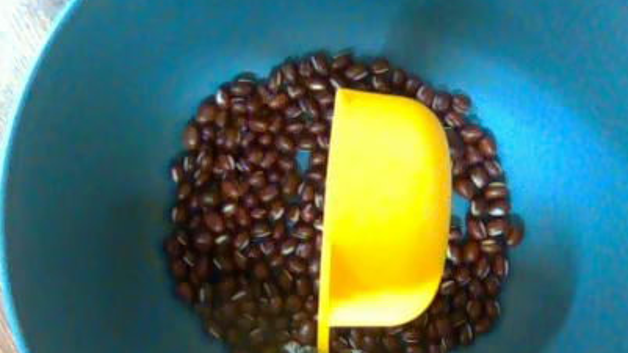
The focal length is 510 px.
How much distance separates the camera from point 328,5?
16.4 centimetres

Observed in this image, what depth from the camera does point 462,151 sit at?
0.565ft

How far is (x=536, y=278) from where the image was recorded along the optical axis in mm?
165

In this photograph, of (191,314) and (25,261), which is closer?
(25,261)

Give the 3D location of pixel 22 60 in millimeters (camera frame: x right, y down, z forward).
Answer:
(-130, -52, 233)

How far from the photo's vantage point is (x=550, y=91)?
15.4 centimetres

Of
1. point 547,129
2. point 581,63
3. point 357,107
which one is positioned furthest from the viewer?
point 547,129

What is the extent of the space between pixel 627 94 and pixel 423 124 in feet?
0.192

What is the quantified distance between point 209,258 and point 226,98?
5.6 cm

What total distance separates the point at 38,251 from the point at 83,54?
0.053 m

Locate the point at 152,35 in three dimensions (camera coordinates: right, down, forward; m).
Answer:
(-0.046, -0.040, 0.148)

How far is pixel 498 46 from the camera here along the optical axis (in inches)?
6.27

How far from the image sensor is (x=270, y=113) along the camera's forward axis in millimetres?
180

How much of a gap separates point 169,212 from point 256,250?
1.30 inches

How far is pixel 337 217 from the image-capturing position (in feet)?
0.358

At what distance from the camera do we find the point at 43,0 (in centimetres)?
23.3

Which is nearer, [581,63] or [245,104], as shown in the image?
[581,63]

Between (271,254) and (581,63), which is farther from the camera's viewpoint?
(271,254)

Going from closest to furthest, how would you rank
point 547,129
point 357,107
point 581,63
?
1. point 357,107
2. point 581,63
3. point 547,129

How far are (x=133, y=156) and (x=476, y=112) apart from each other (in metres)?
0.115

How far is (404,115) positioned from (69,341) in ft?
0.344

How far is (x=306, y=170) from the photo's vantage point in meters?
0.179

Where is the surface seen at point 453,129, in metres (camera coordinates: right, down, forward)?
(0.048, -0.016, 0.173)
